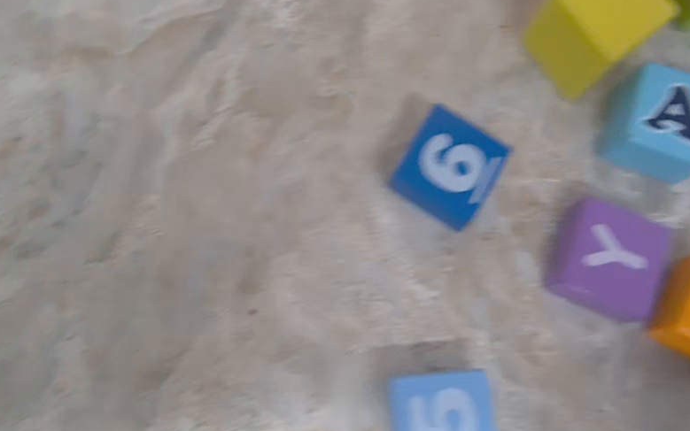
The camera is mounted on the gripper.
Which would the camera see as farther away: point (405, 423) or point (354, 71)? point (354, 71)
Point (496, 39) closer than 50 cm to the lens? yes
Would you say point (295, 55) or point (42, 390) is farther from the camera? point (295, 55)
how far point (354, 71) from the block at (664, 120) 10.2 cm
